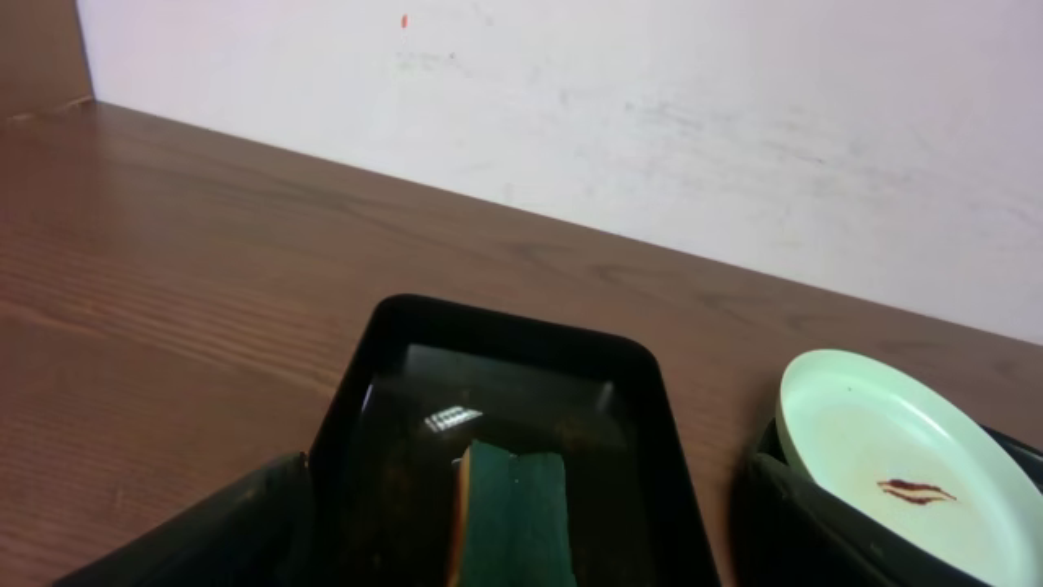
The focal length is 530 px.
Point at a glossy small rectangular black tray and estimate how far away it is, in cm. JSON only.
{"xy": [465, 374], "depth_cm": 35.6}
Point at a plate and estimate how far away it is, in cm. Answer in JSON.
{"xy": [877, 439], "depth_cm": 36.7}
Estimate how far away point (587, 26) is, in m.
0.510
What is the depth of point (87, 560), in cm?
21.5
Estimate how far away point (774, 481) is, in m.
0.081
